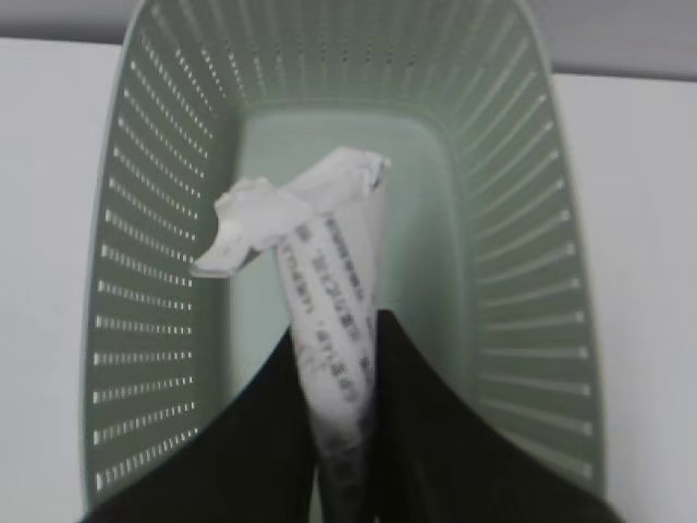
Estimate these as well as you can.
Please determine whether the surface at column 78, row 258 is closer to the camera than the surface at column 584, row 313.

No.

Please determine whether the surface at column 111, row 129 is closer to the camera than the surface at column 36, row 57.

Yes.

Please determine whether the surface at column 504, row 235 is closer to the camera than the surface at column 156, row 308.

No.

